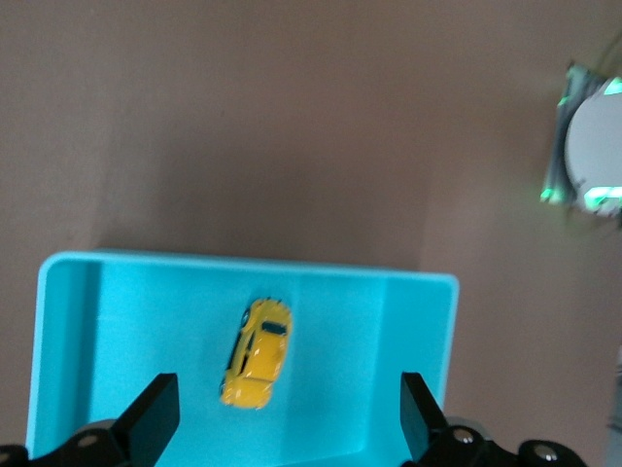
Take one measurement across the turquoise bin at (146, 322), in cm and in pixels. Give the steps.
True size ≈ 32.6 cm
Edges: (34, 353), (445, 378)
Apparent size = sqrt((445 - 34)^2 + (378 - 353)^2) = 412 px
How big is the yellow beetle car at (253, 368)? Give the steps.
True size ≈ 10.3 cm
Edges: (241, 407), (277, 299)
Apparent size = sqrt((277 - 241)^2 + (407 - 299)^2) = 114 px
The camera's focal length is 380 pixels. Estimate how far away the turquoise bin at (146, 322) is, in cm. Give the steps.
Depth = focal length * true size / apparent size = 380 * 32.6 / 412 = 30.1 cm
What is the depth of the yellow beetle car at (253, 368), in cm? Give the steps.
Depth = focal length * true size / apparent size = 380 * 10.3 / 114 = 34.3 cm
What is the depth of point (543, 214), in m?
0.529
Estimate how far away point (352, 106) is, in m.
0.397
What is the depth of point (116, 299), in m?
0.322
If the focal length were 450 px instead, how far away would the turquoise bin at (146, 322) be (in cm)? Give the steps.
Depth = focal length * true size / apparent size = 450 * 32.6 / 412 = 35.6 cm
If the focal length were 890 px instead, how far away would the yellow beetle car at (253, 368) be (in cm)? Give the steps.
Depth = focal length * true size / apparent size = 890 * 10.3 / 114 = 80.4 cm
